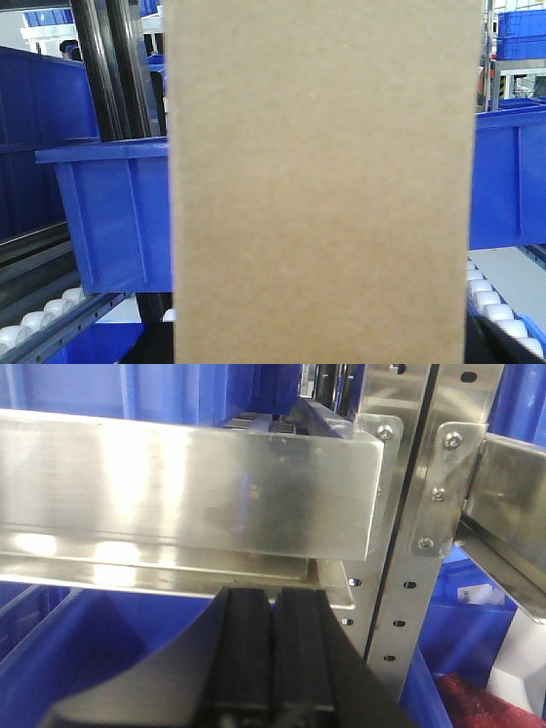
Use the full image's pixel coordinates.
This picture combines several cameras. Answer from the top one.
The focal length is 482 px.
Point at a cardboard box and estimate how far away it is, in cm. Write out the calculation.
Position in the image: (321, 235)
Endpoints: (173, 234), (468, 234)
Apparent size = 468 - 173 = 295 px
Real size ≈ 4.8 cm
Depth = focal length × real size / apparent size = 482 × 4.8 / 295 = 7.8 cm
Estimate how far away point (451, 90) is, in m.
0.07
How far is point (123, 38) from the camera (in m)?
0.90
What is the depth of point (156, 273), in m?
0.58
